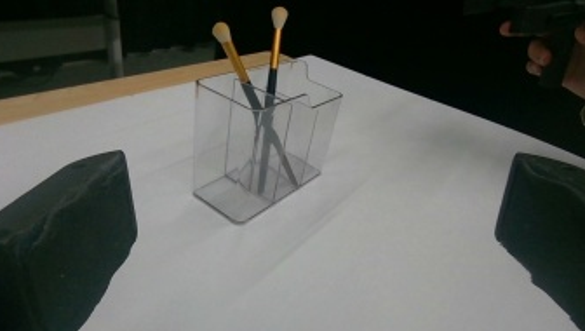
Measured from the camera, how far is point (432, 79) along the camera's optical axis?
1162mm

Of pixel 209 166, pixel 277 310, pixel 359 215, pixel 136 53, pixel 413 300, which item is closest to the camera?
pixel 277 310

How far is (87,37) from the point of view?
5.650 ft

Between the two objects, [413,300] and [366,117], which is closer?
[413,300]

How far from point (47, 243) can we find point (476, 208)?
1.324 ft

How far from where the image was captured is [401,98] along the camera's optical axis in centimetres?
64.6

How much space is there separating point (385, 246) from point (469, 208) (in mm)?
129

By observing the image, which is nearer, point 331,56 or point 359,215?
point 359,215

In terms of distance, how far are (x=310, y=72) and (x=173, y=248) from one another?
0.491 m

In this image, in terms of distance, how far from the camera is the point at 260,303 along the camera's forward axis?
0.242m

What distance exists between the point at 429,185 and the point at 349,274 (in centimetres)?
18.3

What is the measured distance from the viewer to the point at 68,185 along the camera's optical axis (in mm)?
66

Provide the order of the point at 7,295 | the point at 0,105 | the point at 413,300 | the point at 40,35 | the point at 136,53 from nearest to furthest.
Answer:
the point at 7,295 → the point at 413,300 → the point at 0,105 → the point at 40,35 → the point at 136,53

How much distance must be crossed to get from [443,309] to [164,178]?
0.252 metres

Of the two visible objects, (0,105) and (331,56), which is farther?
(331,56)

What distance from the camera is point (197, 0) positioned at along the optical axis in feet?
8.747

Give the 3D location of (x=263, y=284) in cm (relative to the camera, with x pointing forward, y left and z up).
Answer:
(25.6, 2.0, -8.2)

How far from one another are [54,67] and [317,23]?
59.88 inches

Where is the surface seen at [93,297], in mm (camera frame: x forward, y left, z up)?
(68, 37, -24)

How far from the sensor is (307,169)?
35.8 cm

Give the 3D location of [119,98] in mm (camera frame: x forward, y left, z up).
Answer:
(496, 227, 88)

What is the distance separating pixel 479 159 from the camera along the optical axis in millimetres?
492

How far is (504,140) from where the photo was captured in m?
0.564
